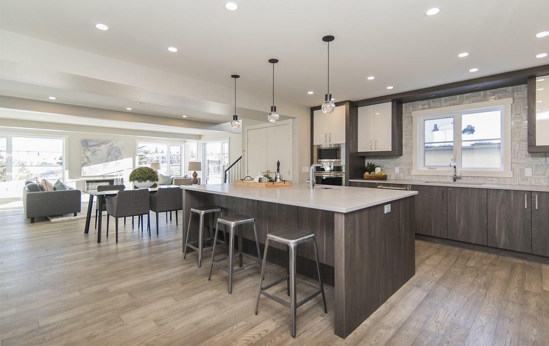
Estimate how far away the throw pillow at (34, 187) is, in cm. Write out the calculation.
Endpoints: (25, 183), (41, 191)
True span ≈ 36.5 cm
Span in pixels = sqrt((41 - 25)^2 + (191 - 183)^2) = 18 px
Focal length ≈ 260 px
Distance from the camera = focal length * true span / span in pixels = 260 * 36.5 / 18 = 527.2 cm
